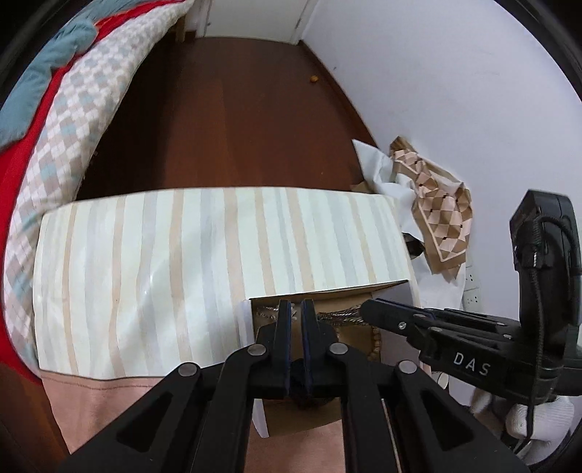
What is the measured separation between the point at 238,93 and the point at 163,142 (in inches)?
20.29

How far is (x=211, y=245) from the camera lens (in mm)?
238

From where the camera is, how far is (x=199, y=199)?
24.8cm

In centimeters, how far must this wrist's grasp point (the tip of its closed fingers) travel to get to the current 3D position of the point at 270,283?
11.9

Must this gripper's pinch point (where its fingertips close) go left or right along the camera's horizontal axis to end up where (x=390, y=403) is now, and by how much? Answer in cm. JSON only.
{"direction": "right", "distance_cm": 3.7}

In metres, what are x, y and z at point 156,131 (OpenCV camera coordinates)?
(-0.590, -0.503, 0.741)

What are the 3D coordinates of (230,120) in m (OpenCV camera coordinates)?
(-0.285, -0.585, 0.883)

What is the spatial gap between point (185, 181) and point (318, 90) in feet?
3.601

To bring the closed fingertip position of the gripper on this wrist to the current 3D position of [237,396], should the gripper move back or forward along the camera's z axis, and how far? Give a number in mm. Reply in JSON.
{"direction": "back", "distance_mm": 74}

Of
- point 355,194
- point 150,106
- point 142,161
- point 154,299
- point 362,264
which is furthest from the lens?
point 150,106

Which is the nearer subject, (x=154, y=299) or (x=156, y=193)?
(x=154, y=299)

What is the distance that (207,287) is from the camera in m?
0.223

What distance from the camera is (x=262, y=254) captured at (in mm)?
256

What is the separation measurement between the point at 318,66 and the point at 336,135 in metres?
0.857

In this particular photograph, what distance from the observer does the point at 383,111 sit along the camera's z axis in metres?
0.923

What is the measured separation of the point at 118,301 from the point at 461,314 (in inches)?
12.85

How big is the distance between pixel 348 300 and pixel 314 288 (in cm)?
4.8

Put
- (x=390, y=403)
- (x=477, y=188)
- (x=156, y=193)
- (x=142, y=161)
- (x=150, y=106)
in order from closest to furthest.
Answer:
1. (x=390, y=403)
2. (x=156, y=193)
3. (x=477, y=188)
4. (x=142, y=161)
5. (x=150, y=106)

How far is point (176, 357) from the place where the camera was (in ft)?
0.612

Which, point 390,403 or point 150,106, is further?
point 150,106

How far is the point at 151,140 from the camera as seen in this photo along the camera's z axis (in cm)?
71.9

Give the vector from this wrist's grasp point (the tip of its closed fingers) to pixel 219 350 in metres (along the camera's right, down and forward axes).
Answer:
(-0.076, 0.072, 0.074)

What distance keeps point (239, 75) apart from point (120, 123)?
0.755m

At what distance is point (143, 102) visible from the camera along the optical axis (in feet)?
2.500

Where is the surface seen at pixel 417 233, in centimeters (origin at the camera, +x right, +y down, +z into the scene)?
(44.1, -5.0, 70.1)

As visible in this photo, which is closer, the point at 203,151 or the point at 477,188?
the point at 477,188

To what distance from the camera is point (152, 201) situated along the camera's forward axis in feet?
0.753
